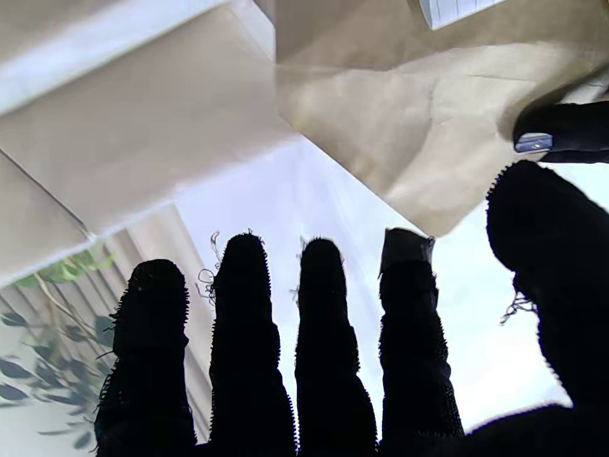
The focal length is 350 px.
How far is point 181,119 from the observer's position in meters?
0.525

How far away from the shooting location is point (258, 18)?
1.655 feet

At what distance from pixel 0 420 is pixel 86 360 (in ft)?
0.552

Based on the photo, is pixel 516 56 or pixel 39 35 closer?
pixel 516 56

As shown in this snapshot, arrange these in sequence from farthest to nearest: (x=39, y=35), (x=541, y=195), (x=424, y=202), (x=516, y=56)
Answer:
(x=39, y=35) > (x=424, y=202) > (x=516, y=56) > (x=541, y=195)

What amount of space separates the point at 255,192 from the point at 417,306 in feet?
1.576

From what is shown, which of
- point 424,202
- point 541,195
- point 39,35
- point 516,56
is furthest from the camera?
point 39,35

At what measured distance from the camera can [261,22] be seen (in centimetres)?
50.6

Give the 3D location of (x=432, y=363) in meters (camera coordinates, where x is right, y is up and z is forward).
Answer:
(0.036, -0.038, 0.094)

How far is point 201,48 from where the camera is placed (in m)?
0.509

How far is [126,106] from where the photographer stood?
20.45 inches

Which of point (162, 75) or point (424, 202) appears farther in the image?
point (162, 75)

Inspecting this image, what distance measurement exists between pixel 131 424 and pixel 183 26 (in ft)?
1.818

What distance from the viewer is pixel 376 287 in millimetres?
601

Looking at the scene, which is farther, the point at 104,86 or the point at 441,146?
the point at 104,86

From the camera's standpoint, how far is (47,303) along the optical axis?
0.570 metres

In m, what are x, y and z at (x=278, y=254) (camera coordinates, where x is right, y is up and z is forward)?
(-0.041, -0.044, 0.582)

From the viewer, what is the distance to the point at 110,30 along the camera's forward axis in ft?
1.607

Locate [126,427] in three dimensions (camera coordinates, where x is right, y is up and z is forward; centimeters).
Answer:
(-4.0, -4.4, 8.0)

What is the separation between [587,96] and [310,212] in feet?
1.429

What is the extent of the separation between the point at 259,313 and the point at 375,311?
21.50 inches

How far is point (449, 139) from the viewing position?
0.166m

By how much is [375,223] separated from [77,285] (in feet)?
1.598
